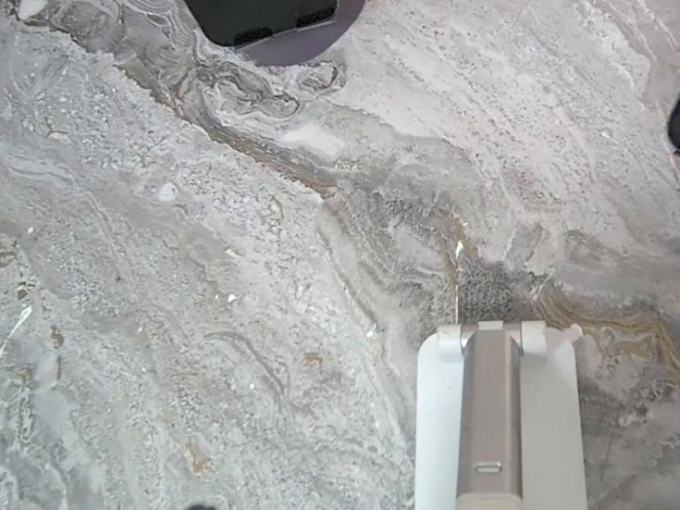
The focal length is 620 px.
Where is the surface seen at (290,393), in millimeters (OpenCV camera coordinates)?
(-19, 56, 292)

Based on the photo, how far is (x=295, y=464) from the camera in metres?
0.281

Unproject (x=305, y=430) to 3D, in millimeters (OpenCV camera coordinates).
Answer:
(-12, 70, 284)

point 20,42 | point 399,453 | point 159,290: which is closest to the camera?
point 399,453

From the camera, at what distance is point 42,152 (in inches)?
15.07

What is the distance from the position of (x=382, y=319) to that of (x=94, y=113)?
21.0 cm

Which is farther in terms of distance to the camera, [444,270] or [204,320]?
[204,320]

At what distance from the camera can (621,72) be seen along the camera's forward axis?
0.287 metres

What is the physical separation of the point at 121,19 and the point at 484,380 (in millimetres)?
310

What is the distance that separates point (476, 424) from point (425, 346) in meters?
0.059

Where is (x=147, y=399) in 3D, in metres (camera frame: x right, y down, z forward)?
(-0.083, 0.059, 0.313)

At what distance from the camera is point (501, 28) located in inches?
12.47

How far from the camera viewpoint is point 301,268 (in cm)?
30.9

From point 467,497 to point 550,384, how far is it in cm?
7.3

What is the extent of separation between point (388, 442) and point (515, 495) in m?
0.079

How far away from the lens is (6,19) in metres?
0.431

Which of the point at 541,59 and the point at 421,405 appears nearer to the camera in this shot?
the point at 421,405

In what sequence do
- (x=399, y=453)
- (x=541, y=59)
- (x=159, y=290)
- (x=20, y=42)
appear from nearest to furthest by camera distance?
(x=399, y=453), (x=541, y=59), (x=159, y=290), (x=20, y=42)

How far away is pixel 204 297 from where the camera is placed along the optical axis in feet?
1.052

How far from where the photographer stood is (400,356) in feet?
0.922

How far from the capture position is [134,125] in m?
0.370

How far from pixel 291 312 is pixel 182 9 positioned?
0.200 m

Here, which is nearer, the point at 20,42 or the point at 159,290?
the point at 159,290
